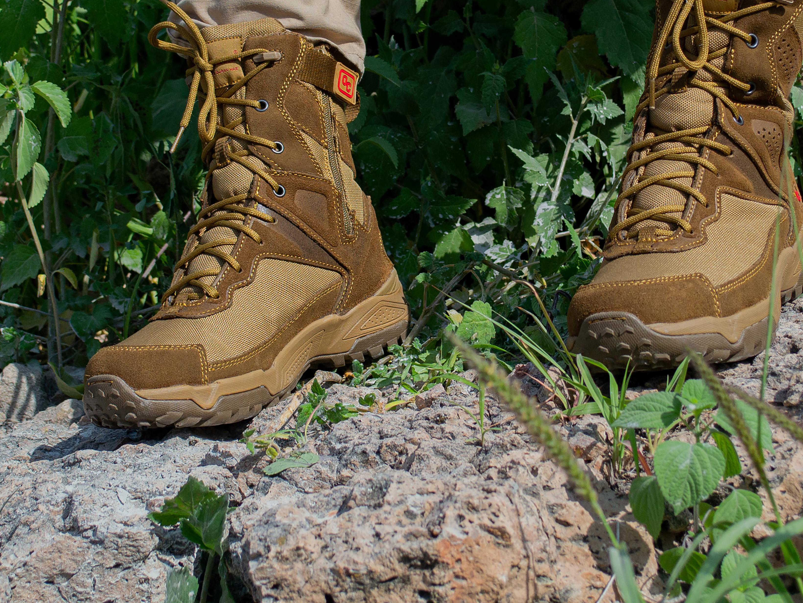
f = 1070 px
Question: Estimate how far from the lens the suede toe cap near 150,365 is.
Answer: 72.4 centimeters

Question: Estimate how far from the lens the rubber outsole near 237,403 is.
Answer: 75.3 centimeters

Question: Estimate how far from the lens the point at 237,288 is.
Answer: 77.6 centimeters

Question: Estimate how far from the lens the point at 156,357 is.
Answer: 72.7 centimeters

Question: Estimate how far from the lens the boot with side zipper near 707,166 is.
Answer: 76.2 centimeters

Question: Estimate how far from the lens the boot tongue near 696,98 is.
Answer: 77.8 centimeters

